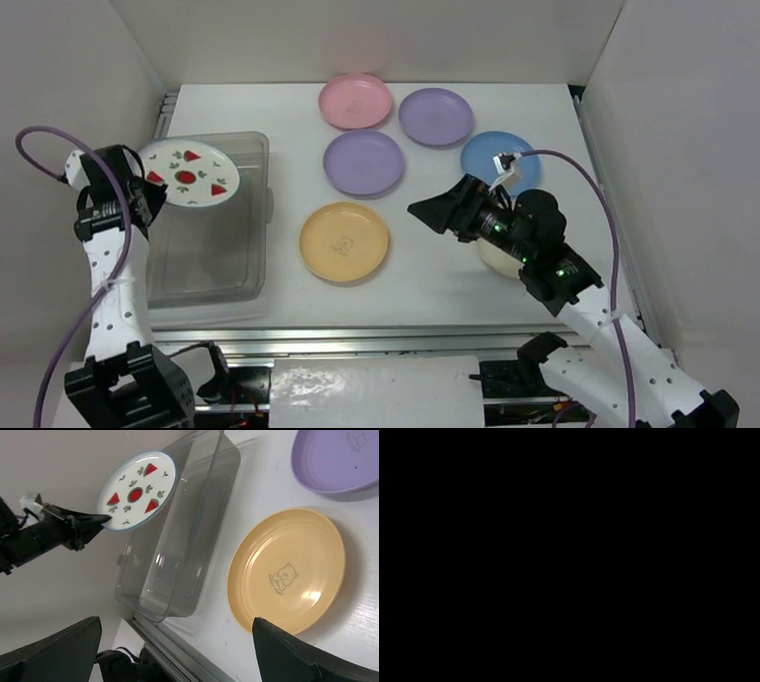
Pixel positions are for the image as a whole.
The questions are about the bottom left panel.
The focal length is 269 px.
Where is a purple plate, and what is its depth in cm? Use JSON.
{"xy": [343, 455], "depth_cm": 37.1}
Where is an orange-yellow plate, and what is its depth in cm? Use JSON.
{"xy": [285, 570], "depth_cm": 40.4}
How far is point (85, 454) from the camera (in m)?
0.70
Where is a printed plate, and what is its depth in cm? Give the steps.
Location: (136, 490)
Endpoints: (109, 515), (171, 459)
Size in pixels = sqrt((171 - 109)^2 + (515 - 459)^2) = 84 px
Real size: about 17.2 cm
Depth = focal length * real size / size in pixels = 269 * 17.2 / 84 = 55.1 cm
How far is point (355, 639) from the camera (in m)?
0.30
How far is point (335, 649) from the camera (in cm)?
32.0
